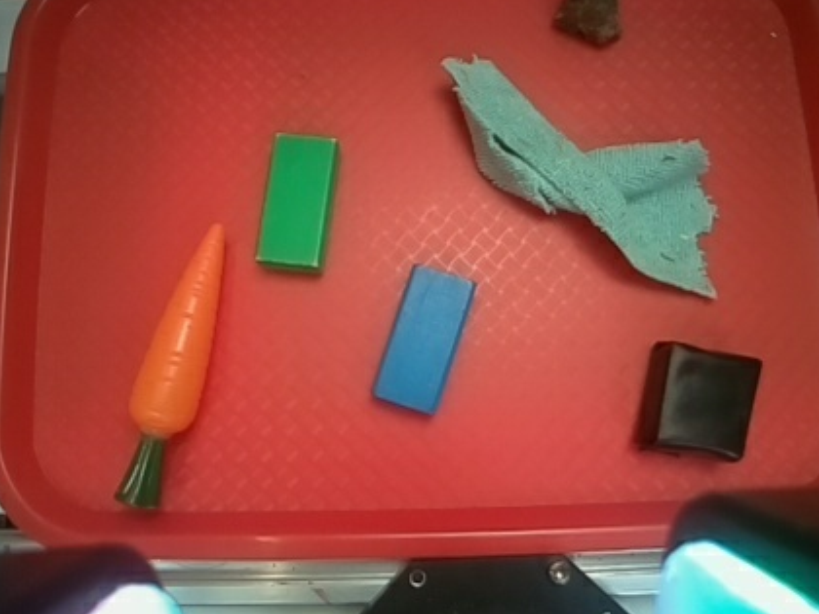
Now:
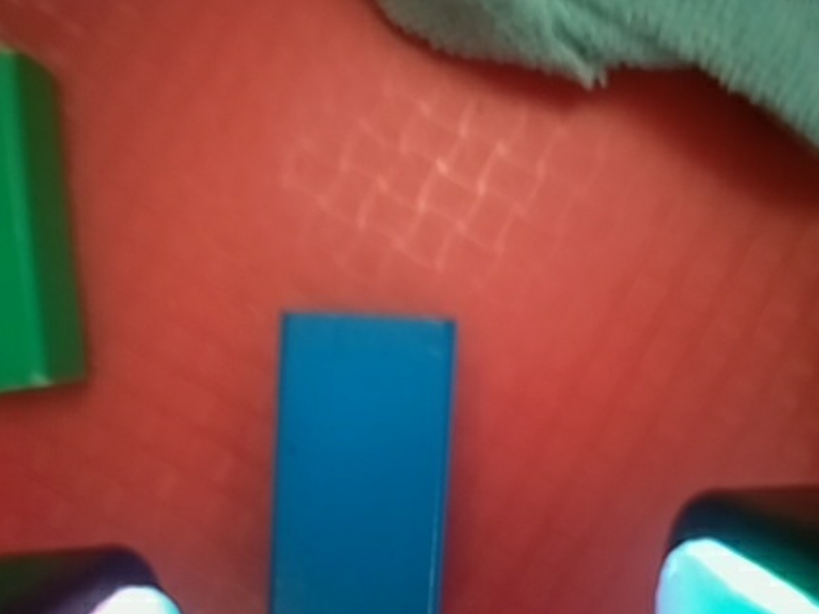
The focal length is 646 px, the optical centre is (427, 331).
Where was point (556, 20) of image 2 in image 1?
[539, 186]
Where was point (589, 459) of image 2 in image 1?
[515, 359]
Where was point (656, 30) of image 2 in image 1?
[573, 198]
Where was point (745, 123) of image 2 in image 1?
[609, 243]
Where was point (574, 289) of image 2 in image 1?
[525, 290]
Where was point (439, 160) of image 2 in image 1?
[484, 227]
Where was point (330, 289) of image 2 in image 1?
[428, 265]
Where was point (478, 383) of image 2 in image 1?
[478, 317]
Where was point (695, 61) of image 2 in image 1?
[585, 212]
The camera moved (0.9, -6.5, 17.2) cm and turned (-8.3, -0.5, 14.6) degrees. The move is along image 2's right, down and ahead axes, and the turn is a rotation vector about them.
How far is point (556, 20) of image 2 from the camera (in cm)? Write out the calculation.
In image 1: (539, 186)
Lens distortion: small
With the camera's turn undone = (539, 186) rotated by (8.3, 0.5, -14.6) degrees = (496, 58)
Disparity in x = 496 - 556 = -60 px
Pixels from centre = 496 - 427 = 69 px
Depth = (focal length * move right - pixels from centre * move ahead) / disparity = (646 * 0.9 - 69 * 17.2) / (-60) = (581.4 - 1186.8) / (-60) = -605.4 / (-60) = 10.1 cm
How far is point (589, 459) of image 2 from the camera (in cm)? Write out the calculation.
In image 1: (515, 359)
Lens distortion: small
With the camera's turn undone = (515, 359) rotated by (8.3, 0.5, -14.6) degrees = (514, 242)
Disparity in y = 242 - 459 = -217 px
Pixels from centre = 242 - 331 = -89 px
Depth = (focal length * move down - pixels from centre * move ahead) / disparity = (646 * (-6.5) - (-89) * 17.2) / (-217) = (-4199 - (-1530.8)) / (-217) = -2668.2 / (-217) = 12.3 cm
